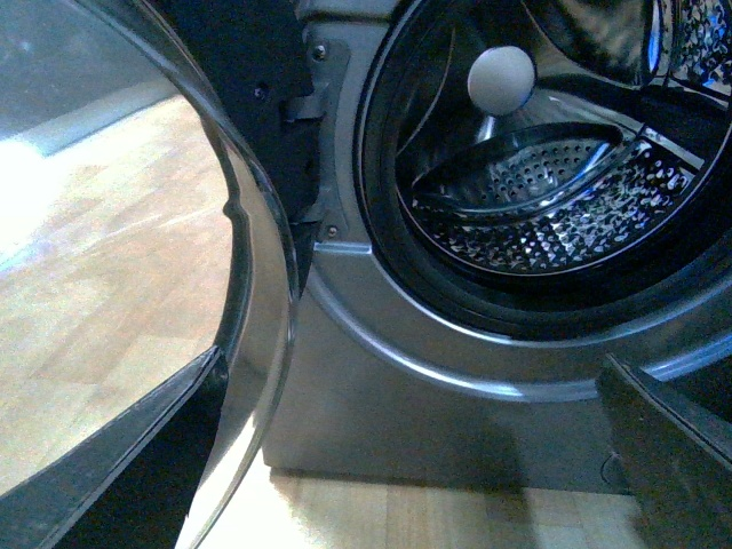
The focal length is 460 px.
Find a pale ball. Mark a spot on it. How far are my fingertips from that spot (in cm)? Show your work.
Where the fingertips would meet: pixel (411, 363), depth ≈ 10.2 cm
Pale ball: pixel (502, 78), depth ≈ 72.7 cm
Ahead = object depth - fingertip depth = 72.7 - 10.2 = 62.5 cm
Right of the fingertips ≈ 20.9 cm
Down from the fingertips ≈ -34.3 cm
Distance = √(ahead² + right² + down²) = √(62.5² + 20.9² + (-34.3)²) = 74.3 cm
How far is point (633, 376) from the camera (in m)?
0.088
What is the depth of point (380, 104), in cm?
35.2
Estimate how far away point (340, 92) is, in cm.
34.7
